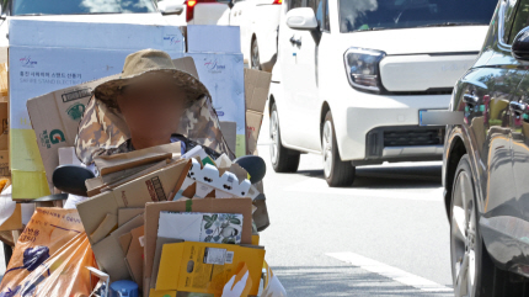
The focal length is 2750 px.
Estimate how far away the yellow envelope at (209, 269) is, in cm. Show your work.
Edge pixels: (158, 267), (261, 272)
True size ≈ 31.0 cm
Size in the image = √((261 − 158)² + (272 − 267)²) = 103 px
Depth = focal length × true size / size in the image = 2750 × 31.0 / 103 = 827.7 cm
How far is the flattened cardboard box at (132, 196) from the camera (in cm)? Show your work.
Edge pixels: (83, 225), (187, 163)
True size ≈ 37.3 cm
Size in the image = √((187 − 83)² + (225 − 163)²) = 121 px
Depth = focal length × true size / size in the image = 2750 × 37.3 / 121 = 847.7 cm
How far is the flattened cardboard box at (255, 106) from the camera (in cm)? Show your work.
Edge pixels: (255, 69), (255, 154)
True size ≈ 33.8 cm
Size in the image = 154 − 69 = 85 px
Depth = focal length × true size / size in the image = 2750 × 33.8 / 85 = 1093.5 cm
